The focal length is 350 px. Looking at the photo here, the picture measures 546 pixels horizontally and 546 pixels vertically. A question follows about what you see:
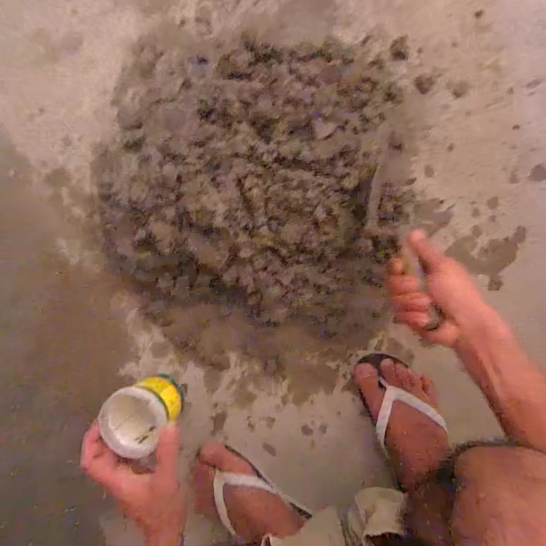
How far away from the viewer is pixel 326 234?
0.51 m

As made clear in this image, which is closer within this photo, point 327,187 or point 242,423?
point 327,187

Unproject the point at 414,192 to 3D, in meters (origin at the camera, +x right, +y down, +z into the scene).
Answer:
(0.222, -0.125, 0.545)

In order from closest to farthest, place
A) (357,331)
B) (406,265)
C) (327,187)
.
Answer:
(406,265), (327,187), (357,331)

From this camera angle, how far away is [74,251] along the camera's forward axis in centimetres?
58.5

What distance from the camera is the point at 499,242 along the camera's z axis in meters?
0.55

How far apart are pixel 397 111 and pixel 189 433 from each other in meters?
0.61

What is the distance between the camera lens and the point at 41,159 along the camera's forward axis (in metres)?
0.59

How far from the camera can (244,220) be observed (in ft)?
1.62

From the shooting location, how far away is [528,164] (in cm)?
54.2

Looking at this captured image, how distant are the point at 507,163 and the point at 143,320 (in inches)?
25.02

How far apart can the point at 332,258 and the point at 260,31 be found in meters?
0.38

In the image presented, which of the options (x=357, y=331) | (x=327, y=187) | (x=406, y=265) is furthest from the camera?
(x=357, y=331)

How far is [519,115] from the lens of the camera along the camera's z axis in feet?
1.77

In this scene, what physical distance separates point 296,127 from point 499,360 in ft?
1.32

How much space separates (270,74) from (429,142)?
0.26 metres

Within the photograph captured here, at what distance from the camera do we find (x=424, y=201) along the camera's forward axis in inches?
21.58

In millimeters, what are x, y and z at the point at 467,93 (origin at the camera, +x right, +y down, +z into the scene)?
(299, -275, 541)

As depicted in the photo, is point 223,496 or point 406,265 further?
point 223,496

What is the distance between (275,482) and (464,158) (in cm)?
60.1

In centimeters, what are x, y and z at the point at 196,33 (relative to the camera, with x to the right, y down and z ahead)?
(-12.1, -37.9, 56.8)

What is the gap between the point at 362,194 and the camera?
52.2cm
